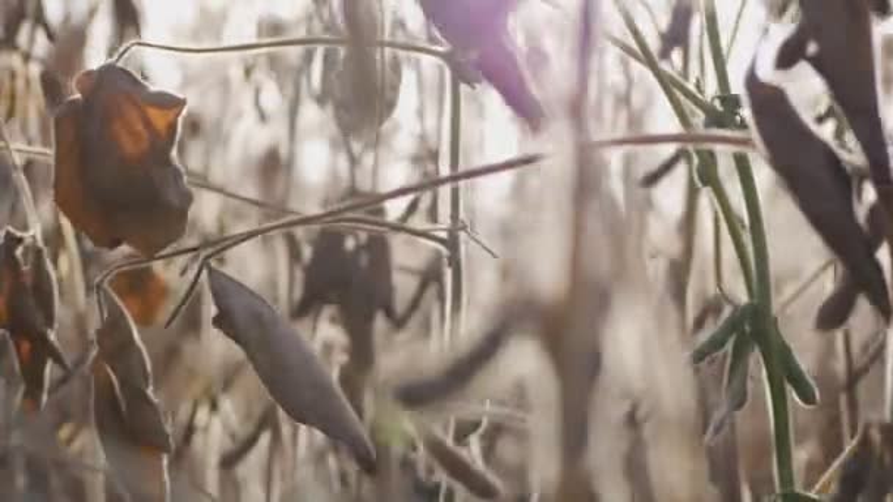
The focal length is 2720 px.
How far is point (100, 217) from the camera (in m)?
0.74
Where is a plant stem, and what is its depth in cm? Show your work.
Location: (276, 46)
Edge pixels: (112, 57), (444, 49)
Apparent size = sqrt((444 - 112)^2 + (57 - 49)^2) = 332 px
True size: about 9.3 cm
Depth = focal length * true size / apparent size = 2720 * 9.3 / 332 = 76.2 cm
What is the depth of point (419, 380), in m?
0.56
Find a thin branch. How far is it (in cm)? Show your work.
Location: (411, 190)
Edge pixels: (94, 284), (746, 137)
Apparent size = sqrt((746 - 94)^2 + (284 - 137)^2) = 668 px
True size: about 16.5 cm
Depth = focal length * true size / apparent size = 2720 * 16.5 / 668 = 67.2 cm
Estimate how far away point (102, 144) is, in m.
0.74
